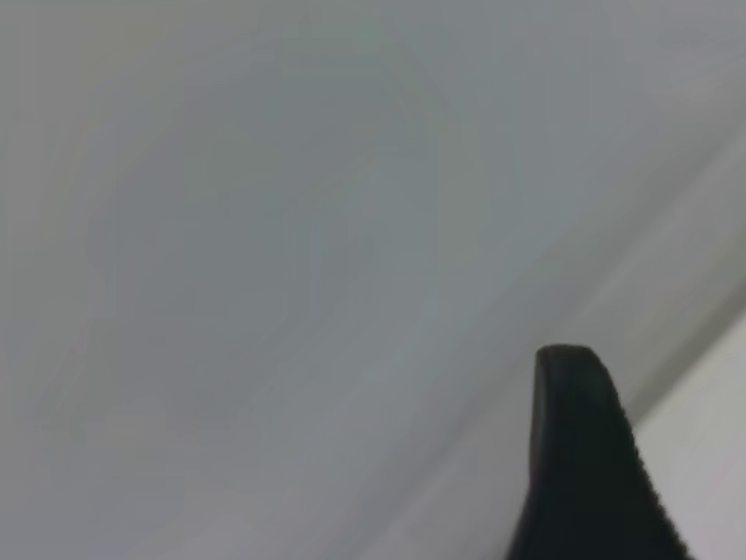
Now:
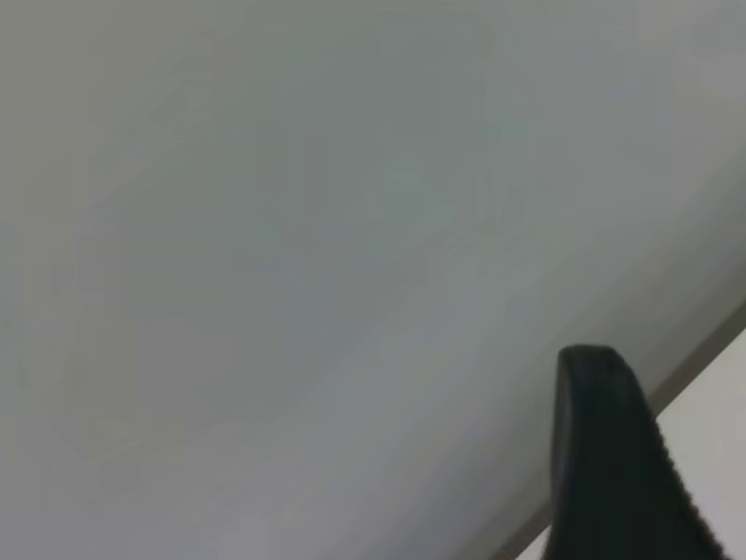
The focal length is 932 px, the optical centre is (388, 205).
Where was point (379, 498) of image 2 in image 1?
[301, 535]
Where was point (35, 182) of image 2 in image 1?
out of view
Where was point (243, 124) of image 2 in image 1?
[113, 110]
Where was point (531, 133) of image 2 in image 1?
[467, 122]
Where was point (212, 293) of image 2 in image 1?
[86, 313]
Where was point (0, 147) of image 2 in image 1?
out of view
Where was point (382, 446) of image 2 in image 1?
[303, 478]
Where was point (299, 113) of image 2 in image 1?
[185, 97]
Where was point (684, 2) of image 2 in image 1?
out of view
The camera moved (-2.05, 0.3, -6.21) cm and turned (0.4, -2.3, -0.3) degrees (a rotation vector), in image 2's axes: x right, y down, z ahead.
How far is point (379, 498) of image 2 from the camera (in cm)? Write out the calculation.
Match in image 1: (301, 535)
Lens distortion: small
Corrected for the turn = (301, 535) rotated by (-0.4, 2.3, 0.3) degrees = (337, 541)
Disparity in y = 541 - 498 = 43 px
Pixels from centre = 541 - 205 = 336 px
Depth = (focal length * move down - pixels from centre * move ahead) / disparity = (932 * 0.3 - 336 * (-6.21)) / 43 = (279.6 - (-2086.56)) / 43 = 2366.16 / 43 = 55.0 cm
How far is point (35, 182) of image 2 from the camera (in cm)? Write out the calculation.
Match in image 1: out of view, so can't triangulate
Depth ~ 35.4 cm
